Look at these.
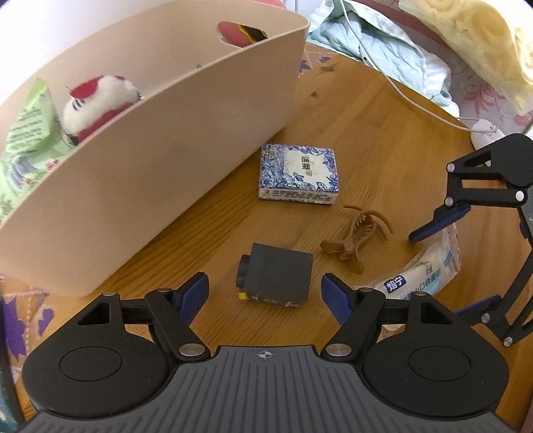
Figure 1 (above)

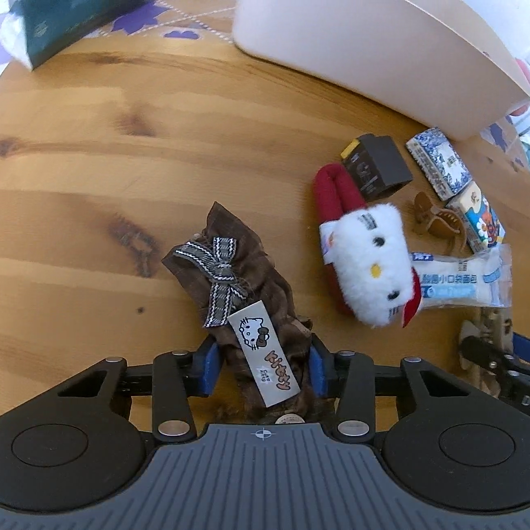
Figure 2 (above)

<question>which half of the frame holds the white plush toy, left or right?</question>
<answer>right</answer>
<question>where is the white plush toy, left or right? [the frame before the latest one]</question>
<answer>left</answer>
